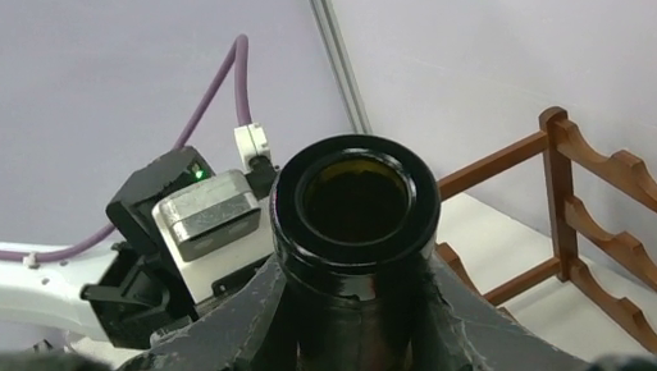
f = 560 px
Question: How far off is the point at [593, 261] from whoever took this picture? (Unit: centimeters) Answer in JSON.
Answer: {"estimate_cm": 73.6}

Question: How far off is the point at [99, 46] from whoever took this picture? (Unit: centimeters) Answer in JSON.
Answer: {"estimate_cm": 89.1}

Question: How far off is the point at [231, 251] from whoever took this picture? (Unit: centimeters) Answer in JSON.
Answer: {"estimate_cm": 28.4}

Question: How far off is the point at [213, 109] from whoever took this picture? (Unit: centimeters) Answer in JSON.
Answer: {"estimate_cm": 101.8}

